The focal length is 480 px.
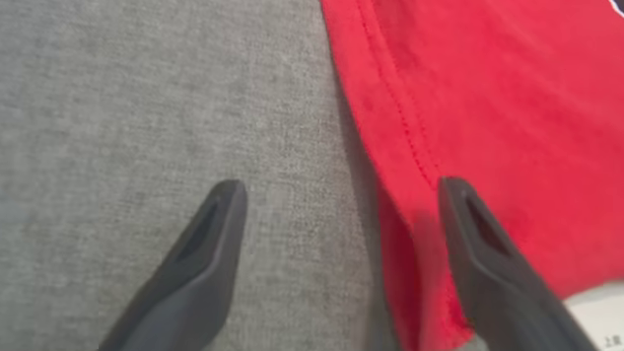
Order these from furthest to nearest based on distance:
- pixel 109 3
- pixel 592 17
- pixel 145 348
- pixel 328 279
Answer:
pixel 592 17 > pixel 109 3 > pixel 328 279 > pixel 145 348

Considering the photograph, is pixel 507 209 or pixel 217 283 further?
pixel 507 209

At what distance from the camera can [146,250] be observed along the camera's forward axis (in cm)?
11.3

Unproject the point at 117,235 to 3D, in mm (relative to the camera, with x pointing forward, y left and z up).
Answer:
(113, 44, -13)

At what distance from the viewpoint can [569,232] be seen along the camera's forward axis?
137 mm

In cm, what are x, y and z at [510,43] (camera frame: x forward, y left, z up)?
(15.9, -6.8, 4.5)

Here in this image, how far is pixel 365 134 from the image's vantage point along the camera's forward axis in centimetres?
13.3

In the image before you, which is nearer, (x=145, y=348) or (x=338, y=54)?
(x=145, y=348)

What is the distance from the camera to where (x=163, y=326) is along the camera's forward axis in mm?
73

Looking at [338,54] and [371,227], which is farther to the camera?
[338,54]

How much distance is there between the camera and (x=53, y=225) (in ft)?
0.366

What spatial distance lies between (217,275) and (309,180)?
0.166 feet

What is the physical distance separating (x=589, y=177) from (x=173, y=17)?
13.7 centimetres

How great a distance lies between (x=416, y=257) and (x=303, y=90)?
2.28 inches

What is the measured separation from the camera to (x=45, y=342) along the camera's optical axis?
0.102 m

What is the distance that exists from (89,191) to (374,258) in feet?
0.231

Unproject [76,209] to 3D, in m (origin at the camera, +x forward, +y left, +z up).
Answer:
(0.114, 0.053, -0.008)

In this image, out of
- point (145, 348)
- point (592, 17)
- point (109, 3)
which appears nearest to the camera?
point (145, 348)

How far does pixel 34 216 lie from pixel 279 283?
5.7 cm

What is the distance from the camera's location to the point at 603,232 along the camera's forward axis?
0.455ft

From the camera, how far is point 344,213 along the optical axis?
0.127 metres

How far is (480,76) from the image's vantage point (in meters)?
0.150

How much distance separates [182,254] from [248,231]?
1.38 inches
